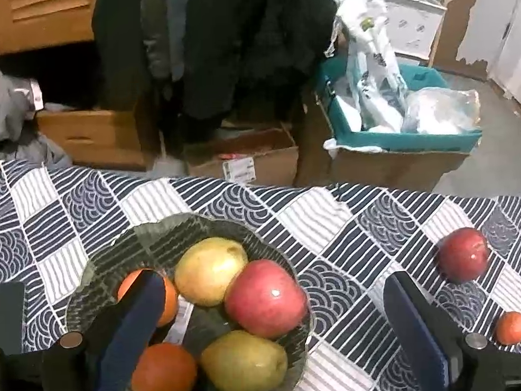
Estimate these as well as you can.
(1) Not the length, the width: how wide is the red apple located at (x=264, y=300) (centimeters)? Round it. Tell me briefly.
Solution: roughly 7 centimetres
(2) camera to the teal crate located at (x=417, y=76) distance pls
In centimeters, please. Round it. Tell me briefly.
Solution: 78 centimetres from the camera.
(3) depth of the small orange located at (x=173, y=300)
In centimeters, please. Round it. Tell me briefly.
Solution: It's about 30 centimetres away.
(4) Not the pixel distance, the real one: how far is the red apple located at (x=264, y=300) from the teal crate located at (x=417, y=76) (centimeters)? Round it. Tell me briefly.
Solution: Around 77 centimetres.
